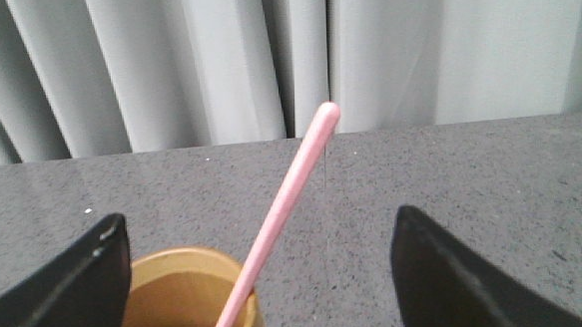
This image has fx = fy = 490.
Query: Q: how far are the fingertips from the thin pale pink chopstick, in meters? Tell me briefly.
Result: From the fingertips, the distance to the thin pale pink chopstick comes to 0.074 metres.
